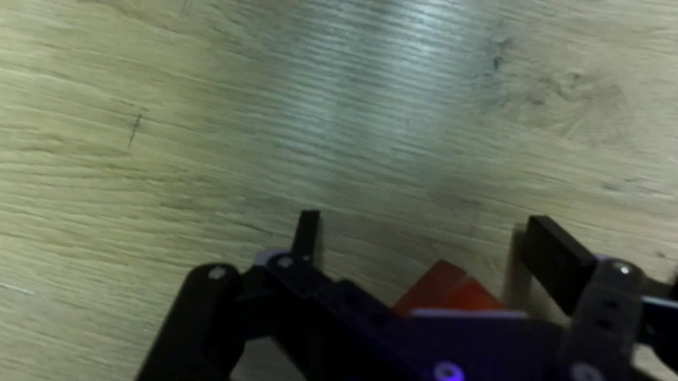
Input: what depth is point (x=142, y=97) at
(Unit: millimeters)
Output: 170mm
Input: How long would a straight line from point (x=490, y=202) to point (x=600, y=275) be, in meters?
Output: 0.059m
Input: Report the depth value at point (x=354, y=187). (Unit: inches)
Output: 6.5in
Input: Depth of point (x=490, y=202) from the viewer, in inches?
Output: 6.5in
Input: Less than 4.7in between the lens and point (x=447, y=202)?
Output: no
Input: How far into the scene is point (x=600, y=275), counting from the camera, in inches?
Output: 4.3in
